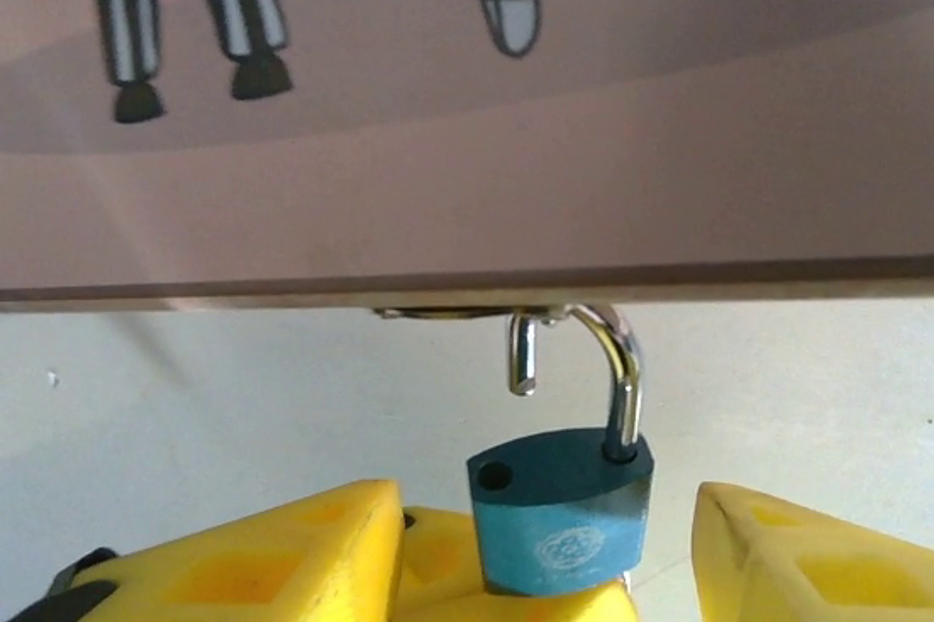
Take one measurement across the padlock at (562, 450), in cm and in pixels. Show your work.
Real size ≈ 2.5 cm
Opposite edges: (468, 463), (643, 440)
Size in pixels = √((643 - 468)² + (463 - 440)²) = 177 px
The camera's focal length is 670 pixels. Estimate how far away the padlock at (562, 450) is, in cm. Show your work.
Depth = focal length × real size / size in pixels = 670 × 2.5 / 177 = 9.5 cm
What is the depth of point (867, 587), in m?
0.066
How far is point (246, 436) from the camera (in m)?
0.191
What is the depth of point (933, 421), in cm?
12.5
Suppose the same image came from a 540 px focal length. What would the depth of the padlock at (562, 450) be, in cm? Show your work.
Depth = focal length × real size / size in pixels = 540 × 2.5 / 177 = 7.6 cm
